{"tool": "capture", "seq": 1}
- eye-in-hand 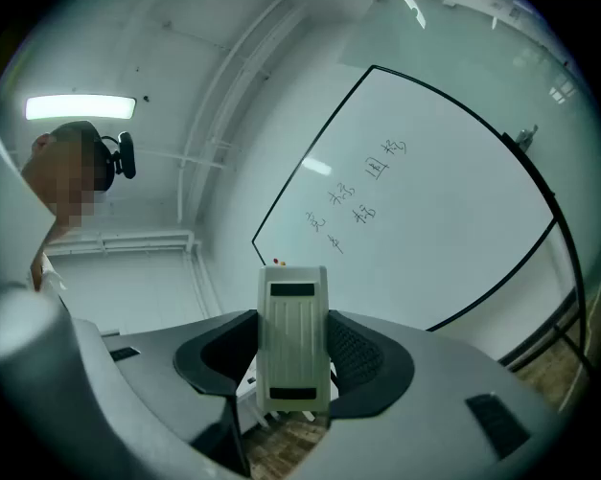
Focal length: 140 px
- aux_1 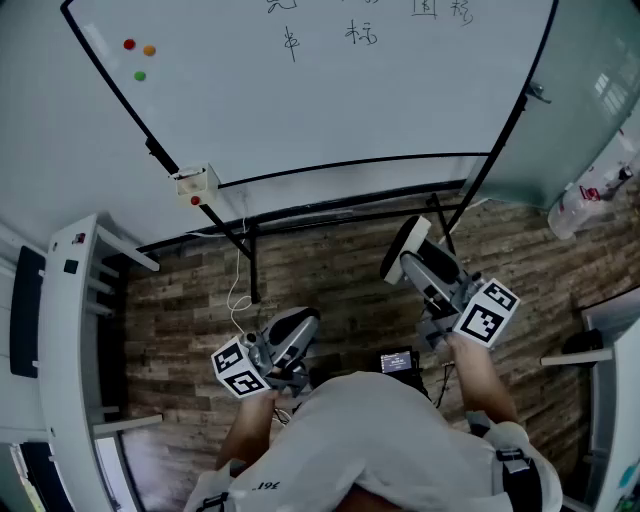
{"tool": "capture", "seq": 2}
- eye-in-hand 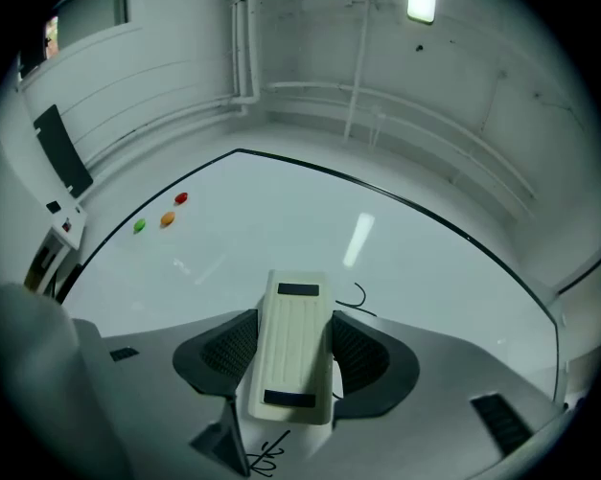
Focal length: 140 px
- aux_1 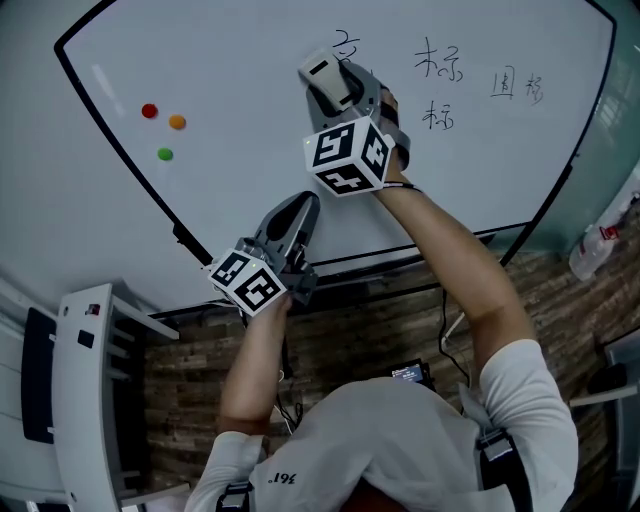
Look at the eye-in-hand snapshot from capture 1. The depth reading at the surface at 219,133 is one hundred forty-seven centimetres.
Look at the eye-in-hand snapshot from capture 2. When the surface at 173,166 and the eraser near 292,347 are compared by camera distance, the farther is the surface at 173,166.
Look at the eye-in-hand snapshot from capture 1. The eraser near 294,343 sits eight centimetres from the camera.
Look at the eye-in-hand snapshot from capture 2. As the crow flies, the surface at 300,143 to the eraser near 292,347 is one hundred sixty-three centimetres.
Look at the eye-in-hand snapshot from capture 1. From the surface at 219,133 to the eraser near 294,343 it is two hundred twenty-five centimetres.
